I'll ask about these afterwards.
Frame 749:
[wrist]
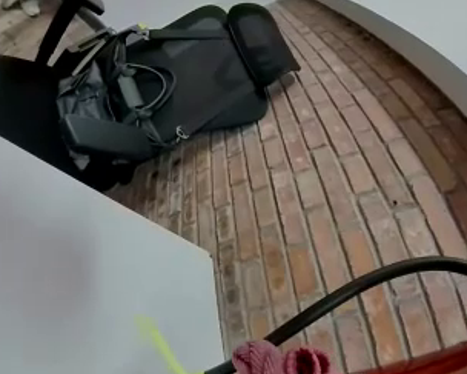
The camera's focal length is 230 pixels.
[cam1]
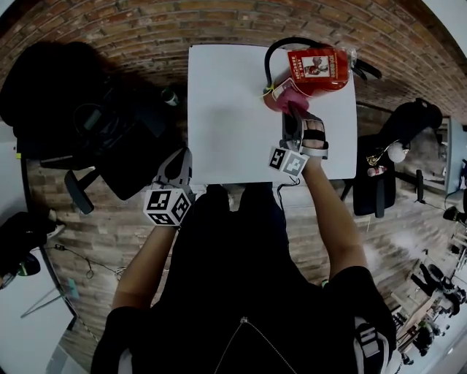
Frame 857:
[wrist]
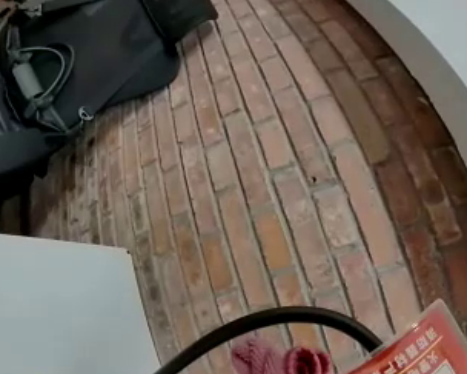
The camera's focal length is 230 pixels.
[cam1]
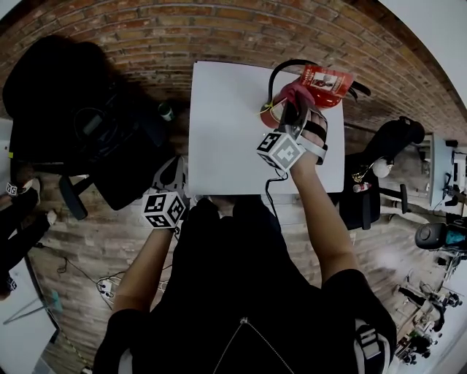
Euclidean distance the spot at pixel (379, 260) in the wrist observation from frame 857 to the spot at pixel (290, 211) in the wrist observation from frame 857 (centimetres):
17.8
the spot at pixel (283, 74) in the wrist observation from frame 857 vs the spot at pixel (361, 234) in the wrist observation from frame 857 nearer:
spot at pixel (361, 234) in the wrist observation from frame 857
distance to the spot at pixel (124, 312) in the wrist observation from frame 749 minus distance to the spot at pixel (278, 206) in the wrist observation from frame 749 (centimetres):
-25.5
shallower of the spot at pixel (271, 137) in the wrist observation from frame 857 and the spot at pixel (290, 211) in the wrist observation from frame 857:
spot at pixel (290, 211) in the wrist observation from frame 857
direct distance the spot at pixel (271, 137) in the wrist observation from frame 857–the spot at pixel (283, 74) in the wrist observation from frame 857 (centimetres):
17.1
